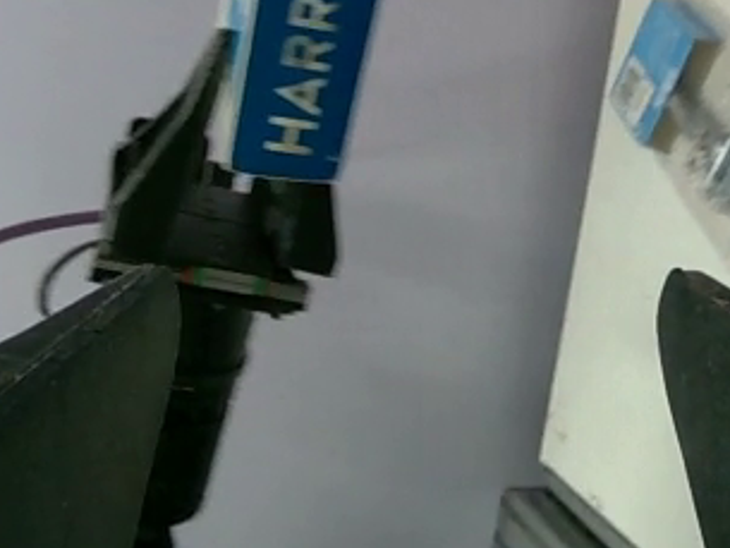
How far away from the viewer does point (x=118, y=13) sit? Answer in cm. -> 65.2 cm
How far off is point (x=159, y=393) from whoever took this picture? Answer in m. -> 0.147 m
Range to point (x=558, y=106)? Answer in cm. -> 74.0 cm
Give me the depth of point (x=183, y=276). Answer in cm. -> 34.1 cm
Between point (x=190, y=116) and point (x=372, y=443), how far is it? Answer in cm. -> 47.9 cm
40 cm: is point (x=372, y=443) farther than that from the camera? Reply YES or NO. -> YES
